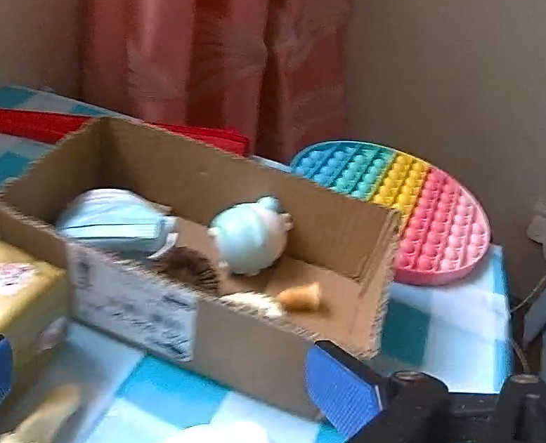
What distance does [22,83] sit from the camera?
0.57 meters

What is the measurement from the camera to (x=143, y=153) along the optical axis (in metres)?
0.38

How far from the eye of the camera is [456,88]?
3.402ft

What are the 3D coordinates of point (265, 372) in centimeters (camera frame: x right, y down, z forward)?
(-0.2, 7.9, 26.8)

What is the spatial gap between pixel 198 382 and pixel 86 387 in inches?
2.50

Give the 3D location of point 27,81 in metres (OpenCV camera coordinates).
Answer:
(-0.295, -0.175, 0.578)

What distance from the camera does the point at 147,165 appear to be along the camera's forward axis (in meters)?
0.38

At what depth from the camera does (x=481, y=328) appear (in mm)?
376

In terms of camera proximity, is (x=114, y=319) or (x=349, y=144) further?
(x=349, y=144)

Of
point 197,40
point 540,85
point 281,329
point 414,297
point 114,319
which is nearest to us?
point 281,329

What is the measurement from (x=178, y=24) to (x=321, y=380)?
48.4 cm

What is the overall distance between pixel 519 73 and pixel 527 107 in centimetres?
7.5

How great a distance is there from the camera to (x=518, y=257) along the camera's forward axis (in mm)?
1178

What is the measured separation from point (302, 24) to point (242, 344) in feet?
2.21

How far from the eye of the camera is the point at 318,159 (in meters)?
0.50

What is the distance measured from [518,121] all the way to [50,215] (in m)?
1.00

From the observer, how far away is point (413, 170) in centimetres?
52.4

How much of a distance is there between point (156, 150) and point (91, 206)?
7.1cm

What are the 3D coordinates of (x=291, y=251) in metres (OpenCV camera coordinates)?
(0.013, 0.022, 0.380)

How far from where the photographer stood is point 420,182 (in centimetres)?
50.6

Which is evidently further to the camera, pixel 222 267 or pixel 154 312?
pixel 222 267

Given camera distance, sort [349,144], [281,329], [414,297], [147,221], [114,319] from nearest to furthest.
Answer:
1. [281,329]
2. [114,319]
3. [147,221]
4. [414,297]
5. [349,144]

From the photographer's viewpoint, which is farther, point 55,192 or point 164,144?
point 164,144
